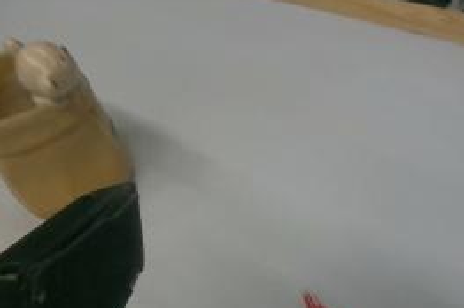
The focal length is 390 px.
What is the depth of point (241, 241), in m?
0.227
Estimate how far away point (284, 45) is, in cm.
36.1
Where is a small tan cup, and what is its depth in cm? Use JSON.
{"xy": [52, 149], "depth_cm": 20.4}
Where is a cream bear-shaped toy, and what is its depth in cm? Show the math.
Location: (46, 71)
Opposite edges: (20, 82), (66, 49)
Size in the image = √((66 − 20)² + (82 − 49)²) = 57 px
True size ≈ 2.7 cm
Depth = focal length × true size ÷ size in the image = 390 × 2.7 ÷ 57 = 18.5 cm
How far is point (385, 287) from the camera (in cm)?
20.3
